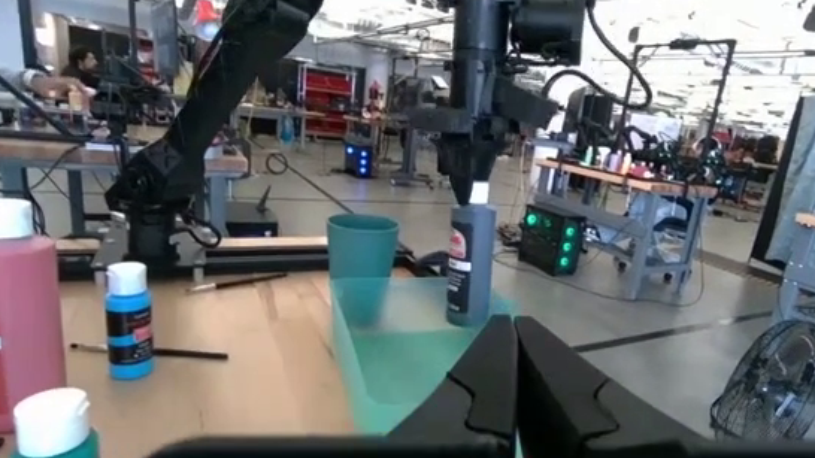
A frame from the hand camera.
What lateral offset separates the small blue bottle at (126,297) from the gripper's fingertips (centimeters)?
Answer: 30 centimetres left
How far is the small blue bottle at (126,297) in front of your fingers, counting only the direction they point (centimeters)?
Answer: roughly 27 centimetres
